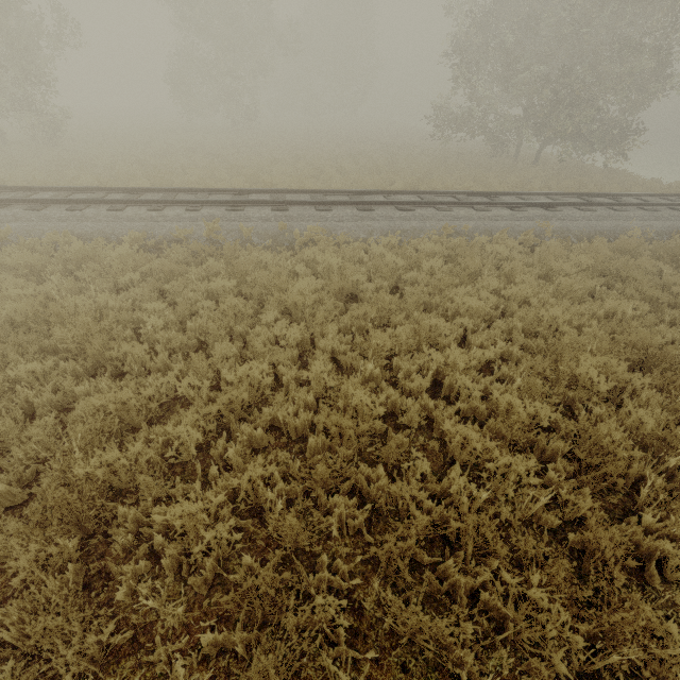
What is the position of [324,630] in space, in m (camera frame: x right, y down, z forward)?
(-0.13, 2.49, 2.92)

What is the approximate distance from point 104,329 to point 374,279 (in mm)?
5240

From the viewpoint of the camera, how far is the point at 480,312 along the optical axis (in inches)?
262

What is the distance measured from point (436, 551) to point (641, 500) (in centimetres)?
243

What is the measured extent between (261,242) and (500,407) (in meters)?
7.41

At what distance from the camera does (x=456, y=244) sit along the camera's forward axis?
9.44 meters

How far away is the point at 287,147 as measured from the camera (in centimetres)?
2475

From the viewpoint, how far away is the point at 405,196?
43.1ft

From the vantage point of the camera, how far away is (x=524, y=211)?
11930 millimetres

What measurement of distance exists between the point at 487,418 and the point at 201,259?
7.81 m

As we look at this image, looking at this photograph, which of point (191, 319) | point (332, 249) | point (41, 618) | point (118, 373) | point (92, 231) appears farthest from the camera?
point (92, 231)

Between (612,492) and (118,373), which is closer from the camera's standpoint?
(612,492)

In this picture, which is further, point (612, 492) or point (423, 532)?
point (612, 492)

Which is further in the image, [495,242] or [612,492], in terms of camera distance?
[495,242]

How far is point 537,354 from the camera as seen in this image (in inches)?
237

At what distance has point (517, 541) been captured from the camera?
11.8 feet

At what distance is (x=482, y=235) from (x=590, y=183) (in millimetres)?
14387

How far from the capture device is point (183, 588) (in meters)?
3.12

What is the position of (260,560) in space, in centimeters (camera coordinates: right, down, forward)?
(-78, 216, 333)

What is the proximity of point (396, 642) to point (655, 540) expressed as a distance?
2.98 metres

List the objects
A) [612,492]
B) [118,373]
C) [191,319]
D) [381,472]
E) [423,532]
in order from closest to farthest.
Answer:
[423,532] → [381,472] → [612,492] → [118,373] → [191,319]

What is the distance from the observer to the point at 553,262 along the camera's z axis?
28.1 feet

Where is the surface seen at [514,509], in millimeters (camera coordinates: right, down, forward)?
(1986, 1926, 3863)
